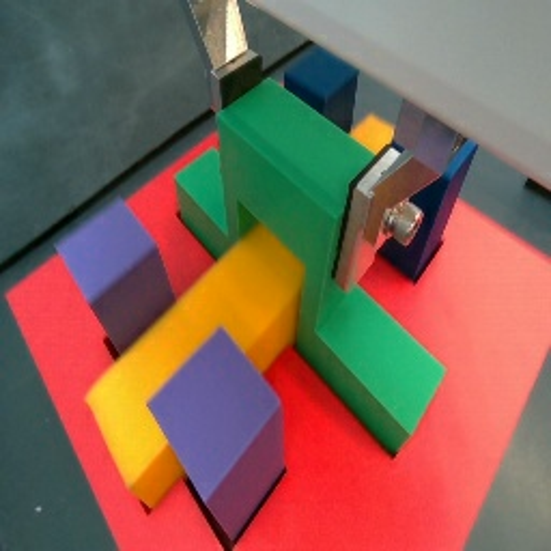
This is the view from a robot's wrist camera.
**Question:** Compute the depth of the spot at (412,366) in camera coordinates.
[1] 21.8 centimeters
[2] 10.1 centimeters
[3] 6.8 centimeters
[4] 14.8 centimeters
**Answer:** [4] 14.8 centimeters

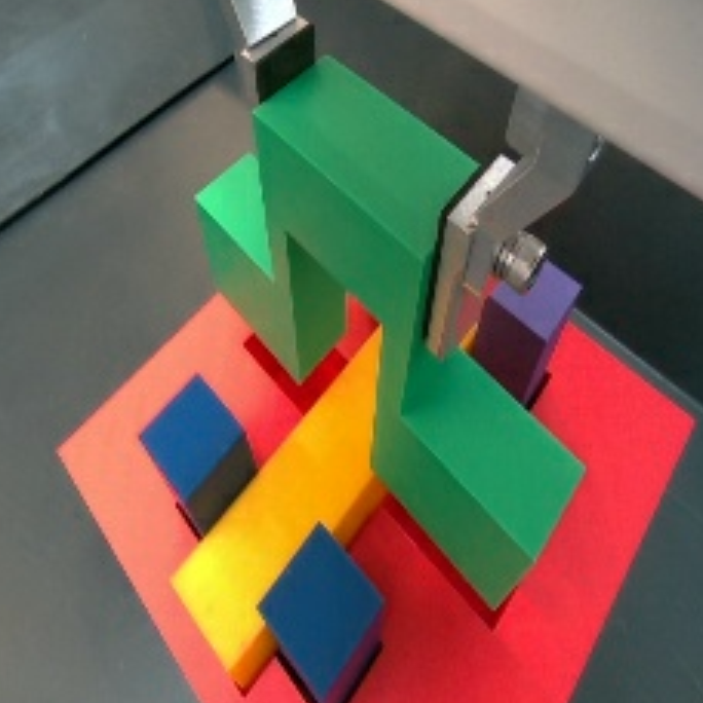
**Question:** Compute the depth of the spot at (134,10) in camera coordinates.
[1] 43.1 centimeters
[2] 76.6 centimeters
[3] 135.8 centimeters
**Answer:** [1] 43.1 centimeters

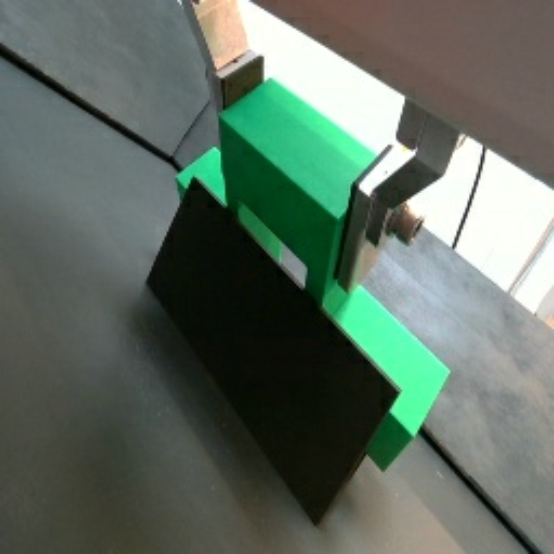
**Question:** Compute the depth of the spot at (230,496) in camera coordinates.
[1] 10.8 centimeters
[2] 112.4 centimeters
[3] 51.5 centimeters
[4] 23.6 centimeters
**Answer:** [1] 10.8 centimeters

